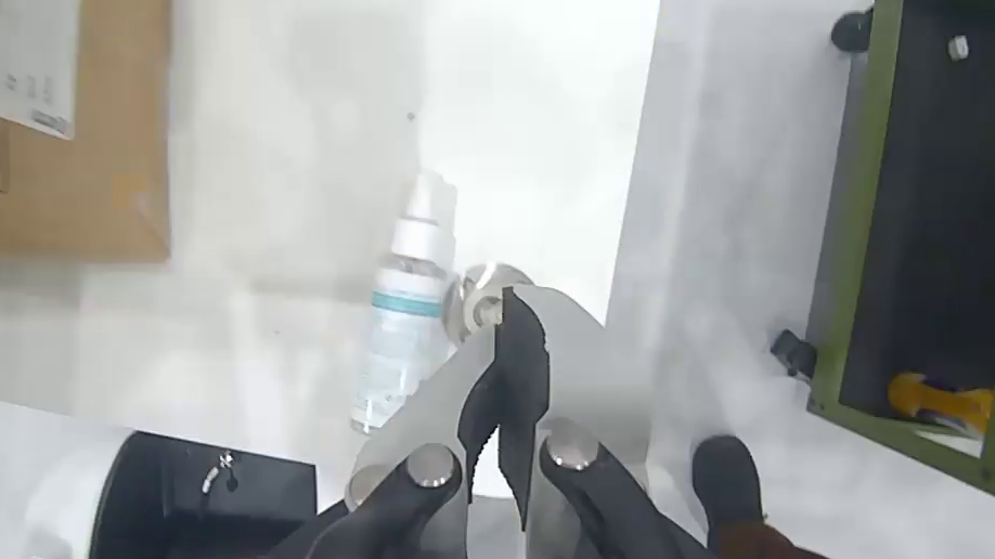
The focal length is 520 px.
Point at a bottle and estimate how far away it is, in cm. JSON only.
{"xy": [404, 346], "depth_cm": 27.4}
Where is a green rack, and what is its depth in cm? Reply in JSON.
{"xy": [964, 265], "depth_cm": 75.8}
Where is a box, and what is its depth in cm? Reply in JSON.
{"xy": [24, 134], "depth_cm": 21.2}
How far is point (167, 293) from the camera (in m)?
0.313
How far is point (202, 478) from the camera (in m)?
0.700
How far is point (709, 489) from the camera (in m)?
0.885
